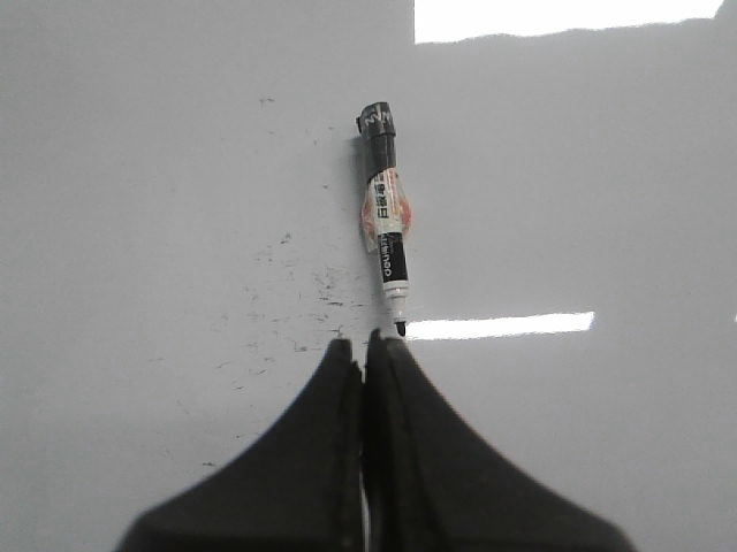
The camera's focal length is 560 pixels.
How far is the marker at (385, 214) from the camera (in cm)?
32.7
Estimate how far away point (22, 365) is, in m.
0.333
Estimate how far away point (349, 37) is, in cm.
37.1
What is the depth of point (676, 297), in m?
0.337
